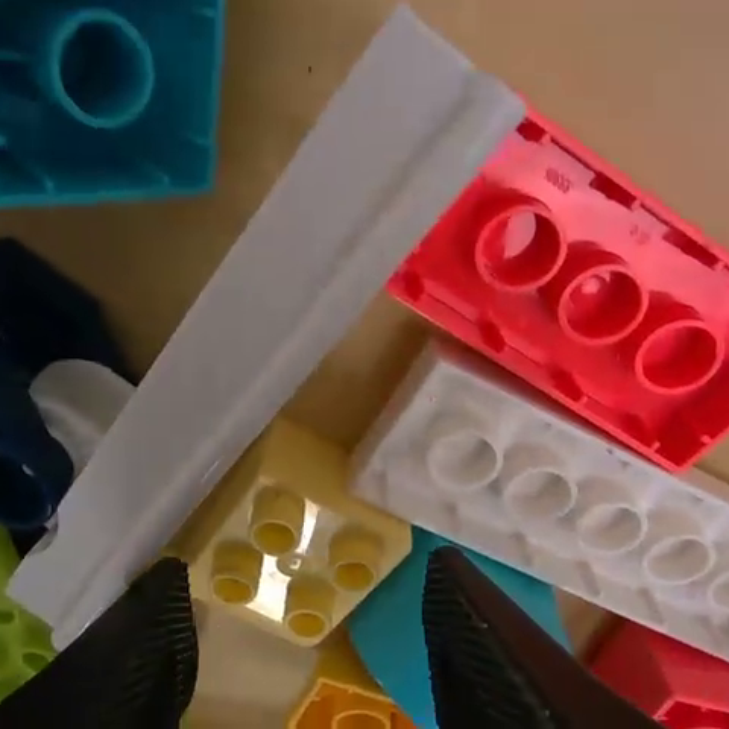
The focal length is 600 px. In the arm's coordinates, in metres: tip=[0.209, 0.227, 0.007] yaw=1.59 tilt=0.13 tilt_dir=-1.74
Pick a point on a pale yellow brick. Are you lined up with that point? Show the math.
Pale yellow brick: at (330, 555)
Going straight down, the gripper lands at: (317, 529)
Offset right in the image ≈ 0.002 m
Offset up in the image ≈ -0.006 m
Image right, in the arm's axes = (cos(yaw), sin(yaw)) = (cos(1.59), sin(1.59)) = (-0.019, 1.000)
Image up, in the arm's axes = (-sin(yaw), cos(yaw)) = (-1.000, -0.019)
Move = offset right × image right + offset up × image up = 0.002 × (-0.019, 1.000) + (-0.006) × (-1.000, -0.019) = (0.006, 0.002) m
New position = tip + move = (0.209, 0.227) + (0.006, 0.002) = (0.215, 0.229) m
Distance to move = √(0.006² + 0.002²) = 0.006 m
Lined up (within 0.02 m)? 0.006 < 0.02, so yes
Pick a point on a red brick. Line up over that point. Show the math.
Red brick: at (603, 296)
Going straight down, the gripper lands at: (317, 529)
Offset right in the image ≈ 0.044 m
Offset up in the image ≈ 0.042 m
Image right, in the arm's axes = (cos(yaw), sin(yaw)) = (cos(1.59), sin(1.59)) = (-0.019, 1.000)
Image up, in the arm's axes = (-sin(yaw), cos(yaw)) = (-1.000, -0.019)
Move = offset right × image right + offset up × image up = 0.044 × (-0.019, 1.000) + 0.042 × (-1.000, -0.019) = (-0.043, 0.043) m
New position = tip + move = (0.209, 0.227) + (-0.043, 0.043) = (0.166, 0.270) m
Distance to move = √((-0.043)² + 0.043²) = 0.061 m
Lined up already (within 0.02 m)? 0.061 ≥ 0.02, so no
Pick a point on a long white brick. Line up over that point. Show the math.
Long white brick: at (535, 492)
Going straight down, the gripper lands at: (317, 529)
Offset right in the image ≈ 0.039 m
Offset up in the image ≈ 0.005 m
Image right, in the arm's axes = (cos(yaw), sin(yaw)) = (cos(1.59), sin(1.59)) = (-0.019, 1.000)
Image up, in the arm's axes = (-sin(yaw), cos(yaw)) = (-1.000, -0.019)
Move = offset right × image right + offset up × image up = 0.039 × (-0.019, 1.000) + 0.005 × (-1.000, -0.019) = (-0.006, 0.039) m
New position = tip + move = (0.209, 0.227) + (-0.006, 0.039) = (0.203, 0.266) m
Distance to move = √((-0.006)² + 0.039²) = 0.039 m
Lined up already (within 0.02 m)? 0.039 ≥ 0.02, so no
